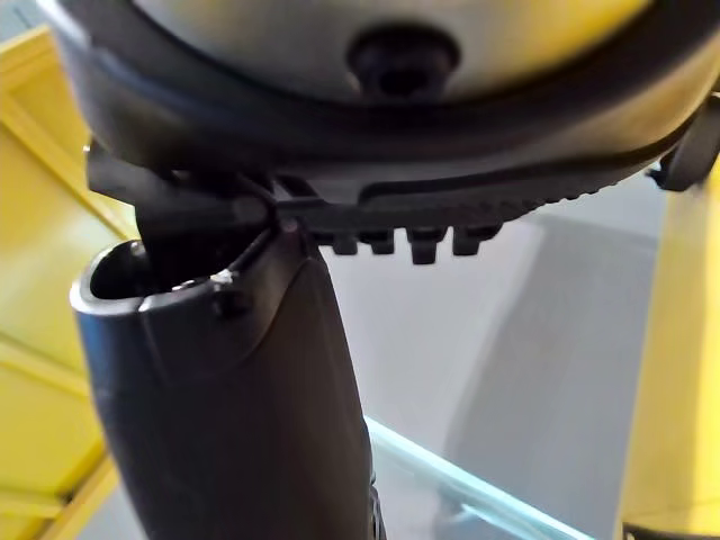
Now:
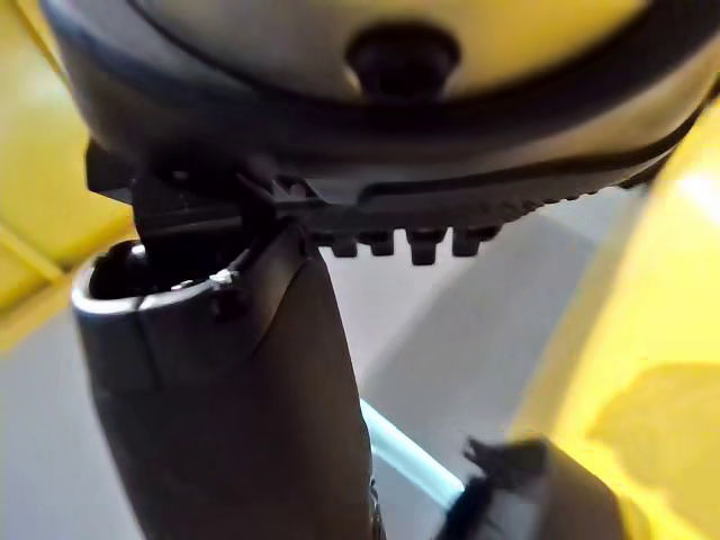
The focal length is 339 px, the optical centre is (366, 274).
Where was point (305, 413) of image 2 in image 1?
on the gripper
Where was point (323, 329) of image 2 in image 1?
on the gripper
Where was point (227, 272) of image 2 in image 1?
on the gripper
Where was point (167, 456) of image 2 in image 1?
on the gripper
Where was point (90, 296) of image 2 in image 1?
on the gripper
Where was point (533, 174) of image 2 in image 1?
on the gripper
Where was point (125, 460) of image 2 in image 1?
on the gripper
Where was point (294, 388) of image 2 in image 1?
on the gripper
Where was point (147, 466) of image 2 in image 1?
on the gripper
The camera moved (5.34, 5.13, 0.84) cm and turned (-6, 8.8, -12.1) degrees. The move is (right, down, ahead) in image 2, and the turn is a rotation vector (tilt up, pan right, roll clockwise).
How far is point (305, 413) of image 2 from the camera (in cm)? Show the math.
Match in image 1: it moves with the camera, so can't triangulate
Estimated depth ~ 6.5 cm
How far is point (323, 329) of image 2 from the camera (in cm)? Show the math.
Match in image 1: it moves with the camera, so can't triangulate
Estimated depth ~ 7.1 cm
